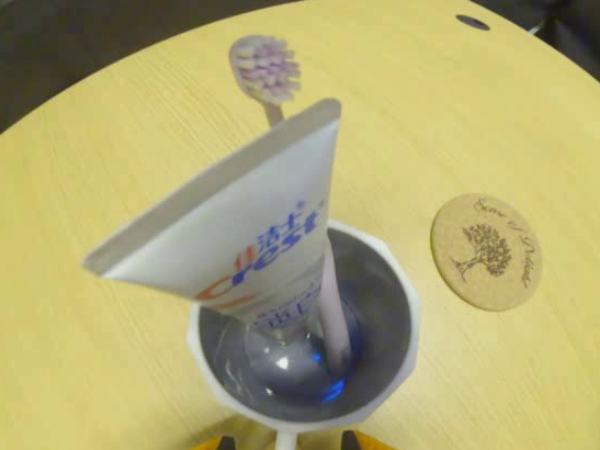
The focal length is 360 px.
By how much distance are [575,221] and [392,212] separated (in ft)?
0.60

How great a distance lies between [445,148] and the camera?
276 millimetres

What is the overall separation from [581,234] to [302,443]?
30.1 centimetres

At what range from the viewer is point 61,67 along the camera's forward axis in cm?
35.8

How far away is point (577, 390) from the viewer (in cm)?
17.6

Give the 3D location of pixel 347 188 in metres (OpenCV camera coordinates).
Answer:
(0.034, -0.031, 0.253)

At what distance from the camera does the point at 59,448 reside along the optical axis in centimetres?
15.7

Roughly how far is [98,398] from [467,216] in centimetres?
30.0

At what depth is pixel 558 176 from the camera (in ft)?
0.89

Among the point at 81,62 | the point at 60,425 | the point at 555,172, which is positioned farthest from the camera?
the point at 81,62

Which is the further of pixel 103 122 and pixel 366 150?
pixel 103 122

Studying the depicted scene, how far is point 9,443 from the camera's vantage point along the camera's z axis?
0.15 metres

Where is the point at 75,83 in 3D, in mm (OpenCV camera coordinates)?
(-293, -240, 372)

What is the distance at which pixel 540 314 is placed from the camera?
206mm

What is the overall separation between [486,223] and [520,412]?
6.13 inches

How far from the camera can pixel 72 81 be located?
0.39 meters

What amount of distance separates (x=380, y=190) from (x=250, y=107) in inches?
5.74

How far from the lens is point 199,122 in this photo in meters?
0.29

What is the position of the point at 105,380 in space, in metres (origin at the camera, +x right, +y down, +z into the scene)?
(-0.131, 0.111, 0.186)

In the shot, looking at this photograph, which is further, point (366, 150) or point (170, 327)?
point (366, 150)

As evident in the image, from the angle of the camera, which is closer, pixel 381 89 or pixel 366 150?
pixel 366 150

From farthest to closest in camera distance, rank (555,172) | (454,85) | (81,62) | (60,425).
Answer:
(81,62)
(454,85)
(555,172)
(60,425)

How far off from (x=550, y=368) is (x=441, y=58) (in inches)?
14.80
